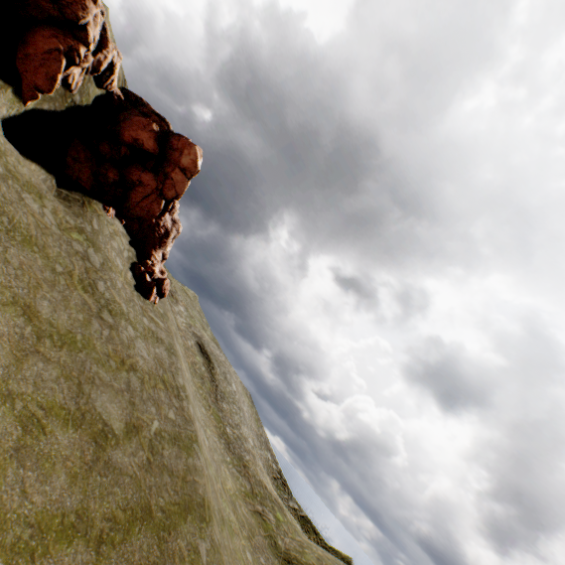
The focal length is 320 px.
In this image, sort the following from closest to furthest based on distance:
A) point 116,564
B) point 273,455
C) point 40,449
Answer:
point 40,449, point 116,564, point 273,455

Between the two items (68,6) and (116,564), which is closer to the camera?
(116,564)

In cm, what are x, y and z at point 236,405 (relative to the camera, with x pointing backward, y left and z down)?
(-4415, 645, 1697)

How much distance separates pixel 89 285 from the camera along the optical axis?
15.5 m

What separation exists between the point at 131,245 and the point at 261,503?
2633 centimetres

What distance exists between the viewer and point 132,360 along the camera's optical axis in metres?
16.3

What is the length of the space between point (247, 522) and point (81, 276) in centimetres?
2281

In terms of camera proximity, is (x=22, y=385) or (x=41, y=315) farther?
(x=41, y=315)

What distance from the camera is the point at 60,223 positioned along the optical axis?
1530cm

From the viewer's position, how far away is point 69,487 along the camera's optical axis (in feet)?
32.2

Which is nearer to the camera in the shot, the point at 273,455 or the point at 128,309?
the point at 128,309

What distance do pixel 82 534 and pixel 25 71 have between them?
18865mm

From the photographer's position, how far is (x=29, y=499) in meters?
8.47

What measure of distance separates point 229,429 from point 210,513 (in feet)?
67.9

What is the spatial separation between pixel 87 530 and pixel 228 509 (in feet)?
47.4

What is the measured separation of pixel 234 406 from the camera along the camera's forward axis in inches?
1712

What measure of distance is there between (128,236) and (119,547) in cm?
1838

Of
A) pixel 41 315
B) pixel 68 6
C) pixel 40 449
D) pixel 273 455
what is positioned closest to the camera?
pixel 40 449

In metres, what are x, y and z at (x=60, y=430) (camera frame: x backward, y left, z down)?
(-10.43, 7.36, 4.87)

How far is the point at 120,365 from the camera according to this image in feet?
49.7

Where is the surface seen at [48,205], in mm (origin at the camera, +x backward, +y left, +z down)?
(-14917, 11269, -3720)

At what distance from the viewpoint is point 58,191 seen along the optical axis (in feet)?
55.8

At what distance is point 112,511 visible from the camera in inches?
429
